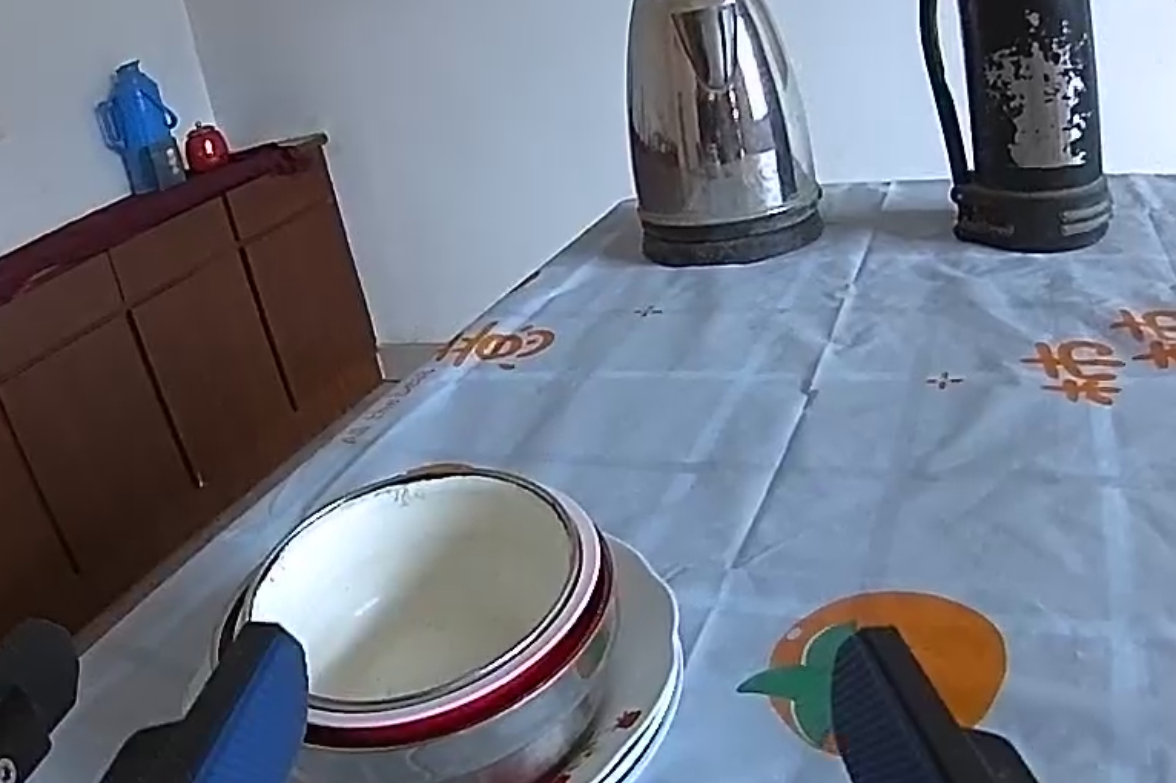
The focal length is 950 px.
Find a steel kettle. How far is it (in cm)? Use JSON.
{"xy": [720, 140], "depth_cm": 74.1}
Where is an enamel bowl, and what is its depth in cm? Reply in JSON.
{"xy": [447, 605], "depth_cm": 32.4}
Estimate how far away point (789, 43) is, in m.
1.913
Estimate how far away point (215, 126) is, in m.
2.525
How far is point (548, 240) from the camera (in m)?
2.434
